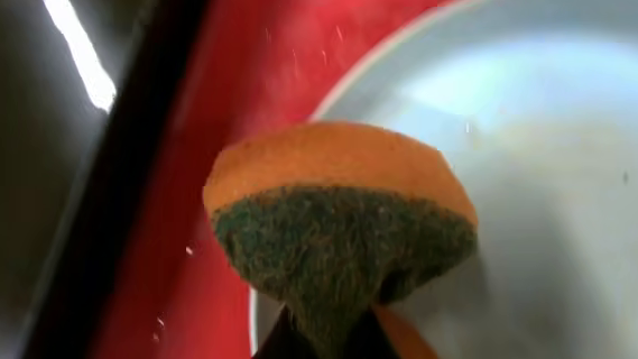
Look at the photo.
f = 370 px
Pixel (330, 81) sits 12.0 cm from the camera.
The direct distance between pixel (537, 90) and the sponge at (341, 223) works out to 8.4 cm.
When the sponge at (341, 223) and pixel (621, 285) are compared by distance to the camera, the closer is the sponge at (341, 223).
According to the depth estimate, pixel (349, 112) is 10.7 cm from the camera.
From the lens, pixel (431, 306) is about 11.1 cm away.
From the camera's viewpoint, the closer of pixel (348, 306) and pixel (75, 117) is pixel (348, 306).
